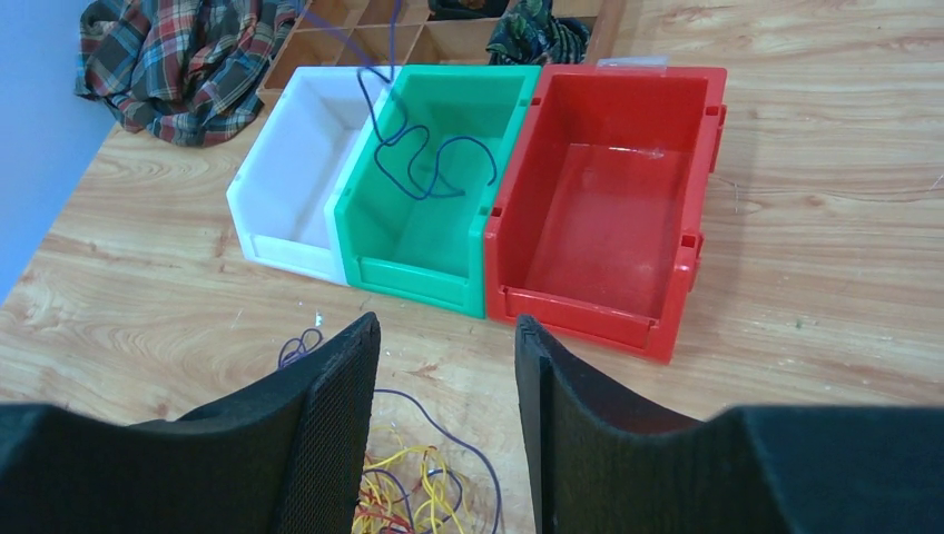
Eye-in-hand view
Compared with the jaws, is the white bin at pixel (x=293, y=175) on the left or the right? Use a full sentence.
From the hand's current position, the white bin at pixel (x=293, y=175) is to the left.
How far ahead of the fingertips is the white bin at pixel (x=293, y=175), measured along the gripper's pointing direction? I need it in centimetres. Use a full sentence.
The along-axis distance from the fingertips to the white bin at pixel (x=293, y=175) works out to 27.7 cm.
